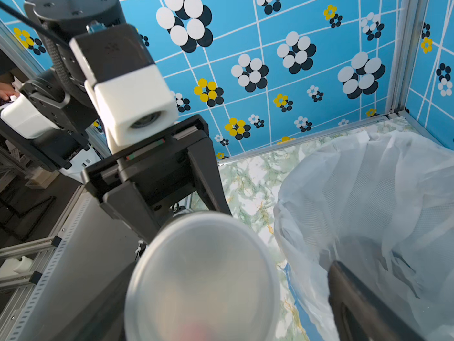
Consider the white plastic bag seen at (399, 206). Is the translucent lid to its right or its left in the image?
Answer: Left
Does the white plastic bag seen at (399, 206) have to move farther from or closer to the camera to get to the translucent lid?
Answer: Closer
